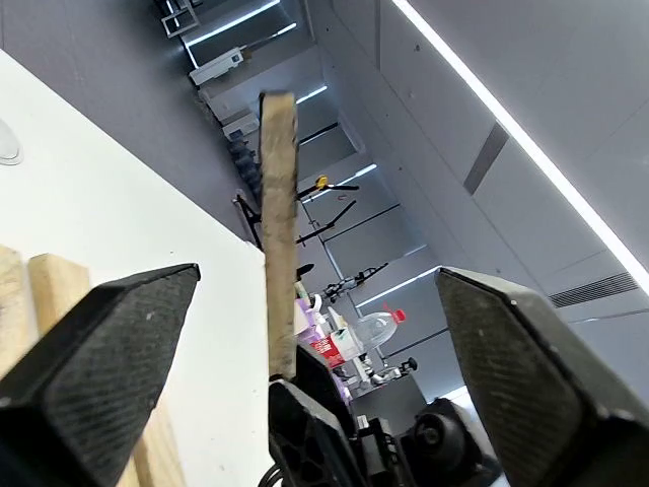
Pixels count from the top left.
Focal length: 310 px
range the crossbar seen at x=279, y=202 to the surface at x=147, y=380	6.4 centimeters
range the surface at x=282, y=468 to the surface at x=79, y=270	23.4 centimeters
range the surface at x=292, y=350 to the surface at x=421, y=431	9.5 centimeters
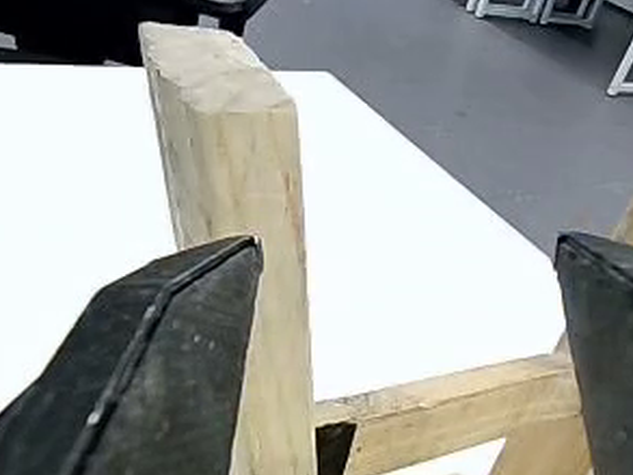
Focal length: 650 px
range the short wooden crossbar seen at x=452, y=415 to the surface at x=210, y=35	10.9 centimeters
range the surface at x=59, y=400 to the surface at x=193, y=223	6.0 centimeters
range the surface at x=497, y=242 to the surface at x=206, y=448	50.1 centimeters
